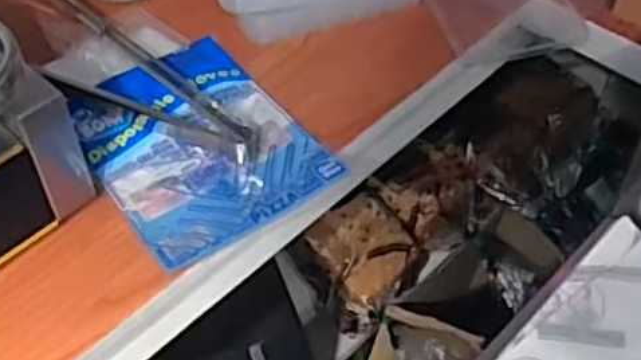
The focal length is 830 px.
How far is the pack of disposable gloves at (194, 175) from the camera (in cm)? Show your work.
Endpoints: (113, 200), (273, 99)
Actual span ≈ 15.1 cm
Apparent span = √((273 − 113)² + (200 − 99)²) = 189 px
Distance from the camera = focal length × actual span ÷ apparent span = 830 × 15.1 ÷ 189 = 66.3 cm
